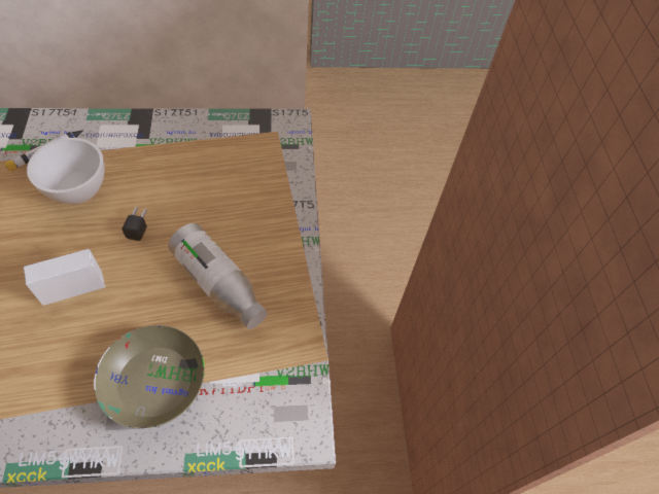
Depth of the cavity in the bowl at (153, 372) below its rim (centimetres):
2 cm
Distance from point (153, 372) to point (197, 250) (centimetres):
15 cm
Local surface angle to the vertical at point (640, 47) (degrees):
0 deg
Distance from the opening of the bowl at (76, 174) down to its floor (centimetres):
5 cm
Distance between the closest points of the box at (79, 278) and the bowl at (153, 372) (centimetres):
9 cm
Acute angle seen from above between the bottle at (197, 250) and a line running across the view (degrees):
48 deg
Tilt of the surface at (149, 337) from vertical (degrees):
40 deg
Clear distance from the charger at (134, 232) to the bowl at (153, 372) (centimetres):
14 cm
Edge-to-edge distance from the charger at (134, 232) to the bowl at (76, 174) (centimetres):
6 cm
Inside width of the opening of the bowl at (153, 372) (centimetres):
11 cm
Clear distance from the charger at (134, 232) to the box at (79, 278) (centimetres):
5 cm
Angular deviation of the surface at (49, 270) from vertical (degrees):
89 deg
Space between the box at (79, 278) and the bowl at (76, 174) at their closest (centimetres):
10 cm
